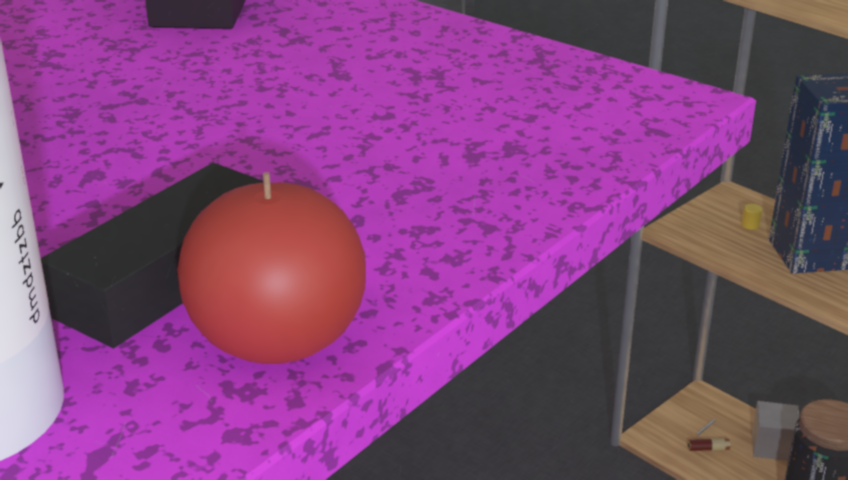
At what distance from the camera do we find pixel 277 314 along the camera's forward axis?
1.556 feet

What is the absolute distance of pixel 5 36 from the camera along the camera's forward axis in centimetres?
80.1

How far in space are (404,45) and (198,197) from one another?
0.851 feet

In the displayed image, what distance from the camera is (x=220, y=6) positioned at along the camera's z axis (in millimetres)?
802

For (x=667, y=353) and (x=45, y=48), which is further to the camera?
(x=667, y=353)

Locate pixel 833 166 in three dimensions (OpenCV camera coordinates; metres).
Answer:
(0.417, -0.075, 1.304)

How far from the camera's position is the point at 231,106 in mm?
716

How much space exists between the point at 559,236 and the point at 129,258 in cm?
19.8

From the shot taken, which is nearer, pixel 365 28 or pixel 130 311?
pixel 130 311

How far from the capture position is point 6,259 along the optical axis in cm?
43.5

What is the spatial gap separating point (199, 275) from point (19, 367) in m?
0.072

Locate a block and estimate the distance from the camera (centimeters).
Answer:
[131,260], 52.4 centimeters

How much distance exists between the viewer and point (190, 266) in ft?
1.591

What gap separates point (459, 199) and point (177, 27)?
279 mm

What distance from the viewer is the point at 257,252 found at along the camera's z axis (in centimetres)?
47.3

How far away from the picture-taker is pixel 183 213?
55.7cm

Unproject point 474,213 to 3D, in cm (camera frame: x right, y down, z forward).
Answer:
(2.4, -1.3, 61.6)

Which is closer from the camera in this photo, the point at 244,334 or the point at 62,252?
the point at 244,334
